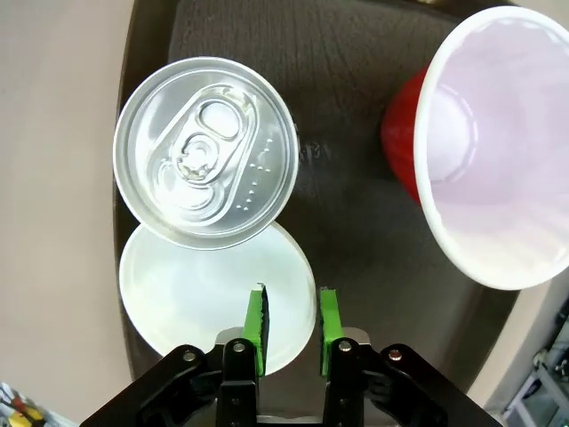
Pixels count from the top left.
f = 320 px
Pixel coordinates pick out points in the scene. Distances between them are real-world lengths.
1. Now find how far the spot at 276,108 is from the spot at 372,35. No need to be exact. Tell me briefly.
About 0.14m, straight-line.
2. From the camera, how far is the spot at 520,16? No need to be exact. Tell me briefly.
It's about 0.07m away.
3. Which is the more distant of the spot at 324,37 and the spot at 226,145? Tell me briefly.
The spot at 324,37 is further away.
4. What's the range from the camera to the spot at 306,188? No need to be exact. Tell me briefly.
Its depth is about 0.20m.
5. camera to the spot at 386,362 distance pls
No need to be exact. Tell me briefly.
0.09m, roughly.
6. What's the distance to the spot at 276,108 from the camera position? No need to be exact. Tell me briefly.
Somewhere near 0.08m.
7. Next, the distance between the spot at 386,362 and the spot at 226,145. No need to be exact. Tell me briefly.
Close to 0.08m.
